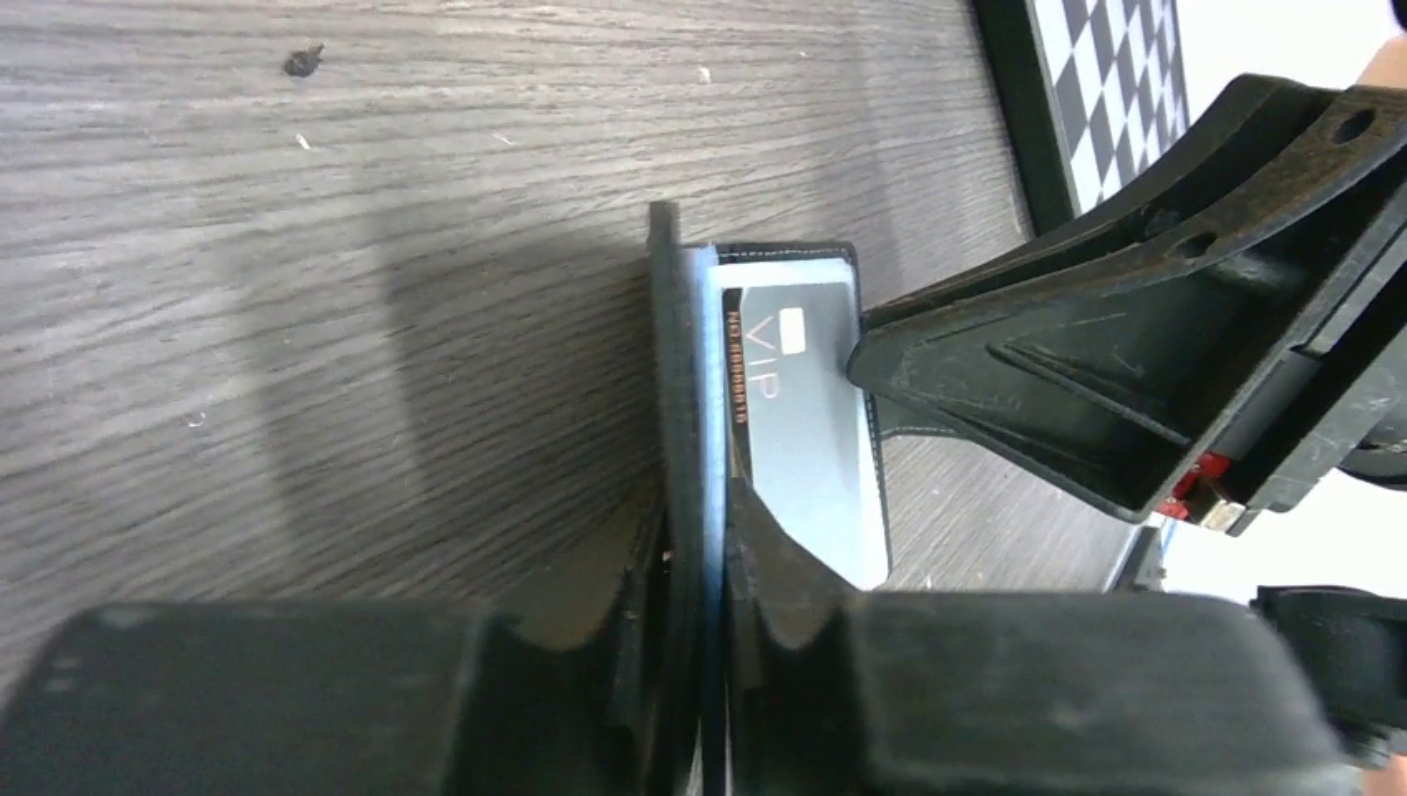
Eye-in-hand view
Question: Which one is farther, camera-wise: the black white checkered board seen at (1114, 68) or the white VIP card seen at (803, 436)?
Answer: black white checkered board

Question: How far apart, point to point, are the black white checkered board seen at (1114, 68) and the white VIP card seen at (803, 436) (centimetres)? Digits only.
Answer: 32.8

